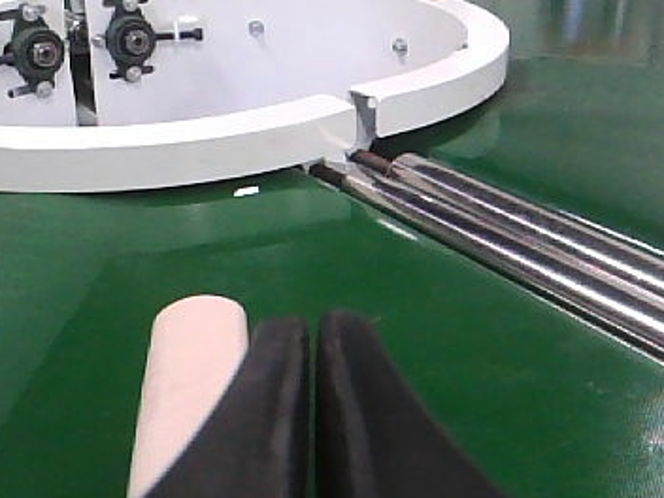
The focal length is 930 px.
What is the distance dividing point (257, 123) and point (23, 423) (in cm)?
28.9

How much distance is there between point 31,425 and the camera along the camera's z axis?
407 mm

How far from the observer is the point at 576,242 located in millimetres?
561

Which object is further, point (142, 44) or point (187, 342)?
point (142, 44)

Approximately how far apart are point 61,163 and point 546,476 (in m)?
0.368

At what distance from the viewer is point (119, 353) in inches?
17.92

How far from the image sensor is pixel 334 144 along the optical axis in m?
0.662

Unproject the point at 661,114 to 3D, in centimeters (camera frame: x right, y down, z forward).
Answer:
(27.1, -11.2, 77.5)

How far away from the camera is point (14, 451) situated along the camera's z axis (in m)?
0.393

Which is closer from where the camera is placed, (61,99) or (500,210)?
(500,210)

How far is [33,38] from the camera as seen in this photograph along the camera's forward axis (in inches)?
39.77

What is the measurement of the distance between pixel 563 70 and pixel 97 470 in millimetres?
655

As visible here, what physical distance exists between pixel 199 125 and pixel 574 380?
312mm

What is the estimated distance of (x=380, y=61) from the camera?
1.064 metres

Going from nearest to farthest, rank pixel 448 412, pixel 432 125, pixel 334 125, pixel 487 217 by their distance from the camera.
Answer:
pixel 448 412 → pixel 487 217 → pixel 334 125 → pixel 432 125

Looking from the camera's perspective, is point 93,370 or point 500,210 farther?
point 500,210

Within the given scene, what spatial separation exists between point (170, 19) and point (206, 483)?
1.088m

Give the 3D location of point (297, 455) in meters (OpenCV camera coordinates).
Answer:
(-0.003, 0.021, 0.097)

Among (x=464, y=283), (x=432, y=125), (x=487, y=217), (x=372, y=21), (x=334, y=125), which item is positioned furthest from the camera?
(x=372, y=21)

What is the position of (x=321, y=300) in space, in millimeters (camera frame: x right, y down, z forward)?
(-5, 27, 500)

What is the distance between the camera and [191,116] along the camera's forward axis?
1.163 meters

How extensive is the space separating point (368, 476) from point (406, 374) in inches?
14.23

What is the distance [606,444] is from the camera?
39.8 centimetres
